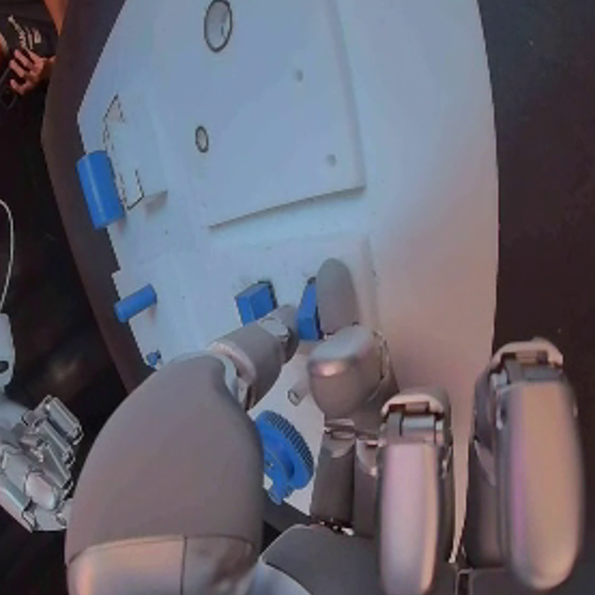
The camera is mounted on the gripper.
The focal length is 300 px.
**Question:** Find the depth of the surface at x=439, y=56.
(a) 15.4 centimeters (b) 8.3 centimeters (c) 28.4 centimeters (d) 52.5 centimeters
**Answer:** (b)

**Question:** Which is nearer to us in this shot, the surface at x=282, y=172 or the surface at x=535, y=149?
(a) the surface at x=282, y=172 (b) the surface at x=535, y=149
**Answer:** (b)

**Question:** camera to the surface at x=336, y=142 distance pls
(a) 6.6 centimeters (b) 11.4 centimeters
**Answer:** (b)

